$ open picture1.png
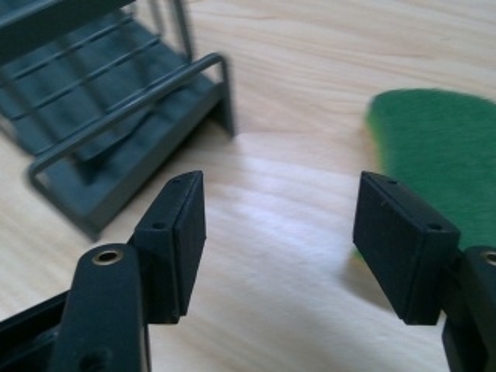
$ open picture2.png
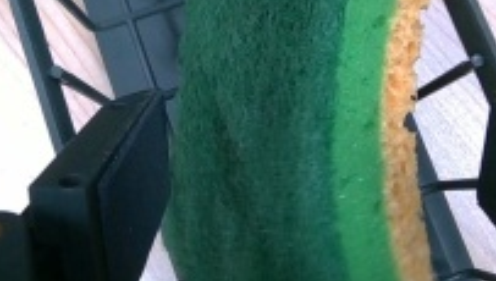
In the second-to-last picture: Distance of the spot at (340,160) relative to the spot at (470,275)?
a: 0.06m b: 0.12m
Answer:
b
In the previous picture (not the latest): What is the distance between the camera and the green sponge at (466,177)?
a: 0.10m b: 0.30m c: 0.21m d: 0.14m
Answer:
d
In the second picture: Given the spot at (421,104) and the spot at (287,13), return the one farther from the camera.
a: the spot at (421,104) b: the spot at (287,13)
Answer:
a
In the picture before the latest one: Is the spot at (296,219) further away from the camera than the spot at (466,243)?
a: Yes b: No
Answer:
a
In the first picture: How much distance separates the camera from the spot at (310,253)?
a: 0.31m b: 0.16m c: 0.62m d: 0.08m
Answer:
b
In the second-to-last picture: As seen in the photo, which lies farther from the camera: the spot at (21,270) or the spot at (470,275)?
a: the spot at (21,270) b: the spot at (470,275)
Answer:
a
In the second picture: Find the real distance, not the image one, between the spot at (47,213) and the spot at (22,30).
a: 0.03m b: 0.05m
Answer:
b
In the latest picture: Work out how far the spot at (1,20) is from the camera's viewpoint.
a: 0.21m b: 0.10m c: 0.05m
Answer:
a
